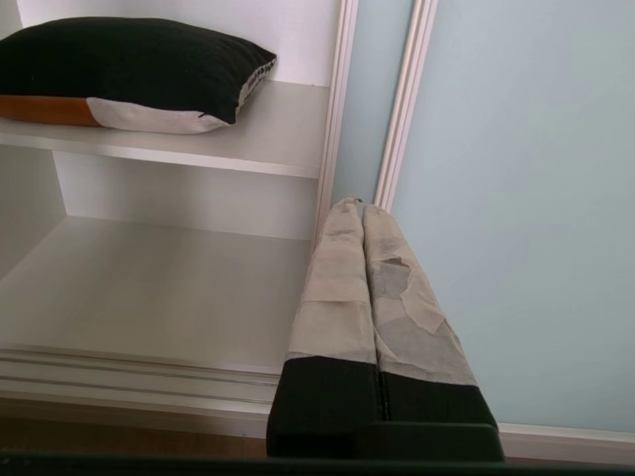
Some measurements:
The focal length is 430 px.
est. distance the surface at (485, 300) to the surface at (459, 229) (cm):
17
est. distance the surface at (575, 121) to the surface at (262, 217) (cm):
74
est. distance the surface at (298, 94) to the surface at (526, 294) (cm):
57
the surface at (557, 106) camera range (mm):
566
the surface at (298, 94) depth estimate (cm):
85
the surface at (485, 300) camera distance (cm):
76
